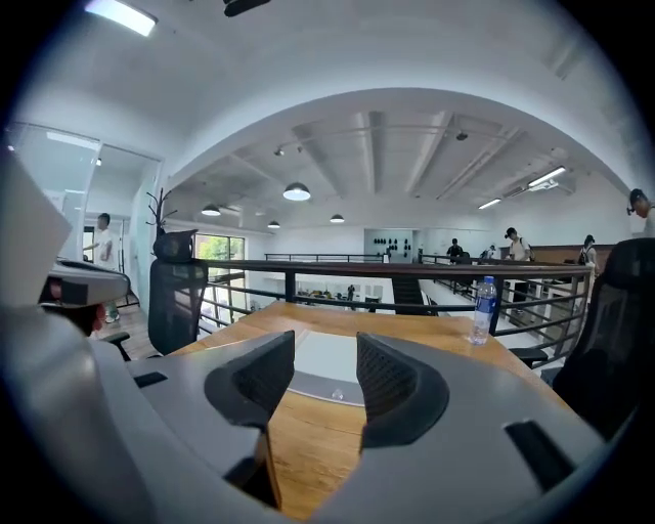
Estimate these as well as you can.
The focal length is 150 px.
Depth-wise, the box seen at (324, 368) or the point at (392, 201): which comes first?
The box seen at (324, 368).
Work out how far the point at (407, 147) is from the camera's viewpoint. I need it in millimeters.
3041 mm.
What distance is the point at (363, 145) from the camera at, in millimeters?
3209 mm.
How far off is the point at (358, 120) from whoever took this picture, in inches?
96.7 in.
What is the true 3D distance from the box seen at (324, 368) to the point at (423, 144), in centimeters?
441.1 cm.
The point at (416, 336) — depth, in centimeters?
48.4 cm.
